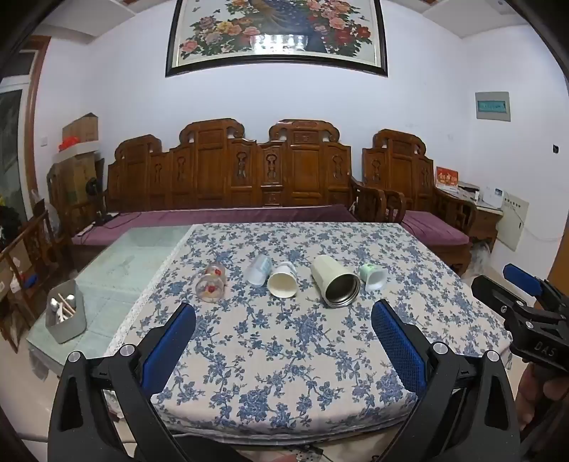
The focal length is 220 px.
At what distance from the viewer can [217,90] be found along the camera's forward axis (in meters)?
1.338

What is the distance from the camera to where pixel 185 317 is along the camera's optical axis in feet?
0.303

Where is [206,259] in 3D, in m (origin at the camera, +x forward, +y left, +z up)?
(0.664, 0.246, -0.059)

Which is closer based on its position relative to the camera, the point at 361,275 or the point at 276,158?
the point at 361,275

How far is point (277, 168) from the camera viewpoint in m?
1.537

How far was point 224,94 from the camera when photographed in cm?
135.5

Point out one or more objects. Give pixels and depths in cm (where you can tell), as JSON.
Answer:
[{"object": "cloth-covered worktop", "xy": [285, 355], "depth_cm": 36.6}, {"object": "steel-lined cup", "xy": [334, 284]}]

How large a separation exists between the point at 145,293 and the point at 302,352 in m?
0.440

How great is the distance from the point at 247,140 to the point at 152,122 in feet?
2.890

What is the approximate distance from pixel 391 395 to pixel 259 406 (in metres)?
0.222

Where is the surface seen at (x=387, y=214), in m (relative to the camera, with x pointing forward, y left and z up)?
(1.219, -0.630, 0.162)

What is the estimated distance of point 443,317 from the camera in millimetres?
420

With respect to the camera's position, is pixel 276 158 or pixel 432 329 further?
pixel 276 158

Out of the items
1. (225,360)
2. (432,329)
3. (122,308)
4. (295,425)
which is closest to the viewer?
(295,425)

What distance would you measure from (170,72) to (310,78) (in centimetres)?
115.3

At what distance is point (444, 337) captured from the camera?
36.5 centimetres

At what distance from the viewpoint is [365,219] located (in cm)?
126.8

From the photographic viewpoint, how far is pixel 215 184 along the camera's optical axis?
1.551 meters
